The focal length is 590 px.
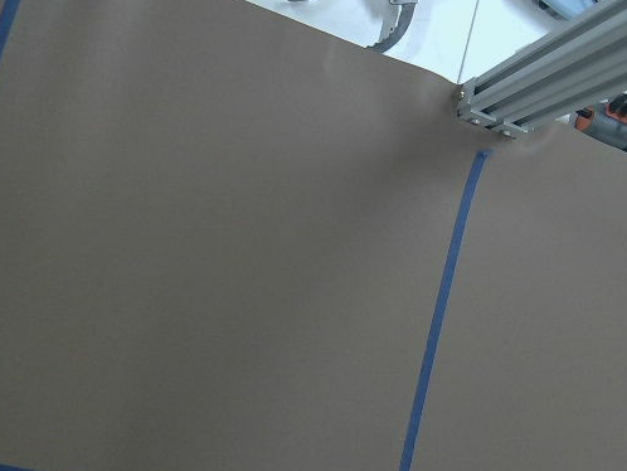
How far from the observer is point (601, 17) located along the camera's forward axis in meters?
0.358

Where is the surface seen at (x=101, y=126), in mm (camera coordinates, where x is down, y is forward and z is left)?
(-83, 455, 162)

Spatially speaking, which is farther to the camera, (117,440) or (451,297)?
(451,297)

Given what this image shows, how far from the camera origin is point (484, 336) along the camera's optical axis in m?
0.522

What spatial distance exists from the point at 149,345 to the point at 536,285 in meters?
0.348

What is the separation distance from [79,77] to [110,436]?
27.2 centimetres

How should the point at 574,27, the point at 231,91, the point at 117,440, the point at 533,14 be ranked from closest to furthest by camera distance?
the point at 574,27, the point at 117,440, the point at 231,91, the point at 533,14

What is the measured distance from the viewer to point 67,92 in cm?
45.0

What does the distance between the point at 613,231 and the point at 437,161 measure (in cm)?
19.8

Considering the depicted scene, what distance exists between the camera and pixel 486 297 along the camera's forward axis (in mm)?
526

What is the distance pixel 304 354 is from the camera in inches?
18.92

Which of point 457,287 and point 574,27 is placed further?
point 457,287

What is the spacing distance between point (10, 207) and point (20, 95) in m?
0.084

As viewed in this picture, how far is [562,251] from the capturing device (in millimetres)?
549

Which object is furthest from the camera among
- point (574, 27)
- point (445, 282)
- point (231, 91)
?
point (445, 282)

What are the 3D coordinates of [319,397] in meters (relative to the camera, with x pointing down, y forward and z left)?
(0.134, 0.481, -0.005)

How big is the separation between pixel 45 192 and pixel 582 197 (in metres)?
0.472

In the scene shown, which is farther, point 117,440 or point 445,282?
point 445,282

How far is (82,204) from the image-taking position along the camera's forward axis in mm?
447

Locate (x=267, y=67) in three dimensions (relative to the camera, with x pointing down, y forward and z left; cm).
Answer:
(-13.9, 49.0, 3.8)

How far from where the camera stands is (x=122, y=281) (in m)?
0.450

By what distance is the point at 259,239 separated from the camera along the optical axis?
18.84 inches

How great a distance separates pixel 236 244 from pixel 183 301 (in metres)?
0.061
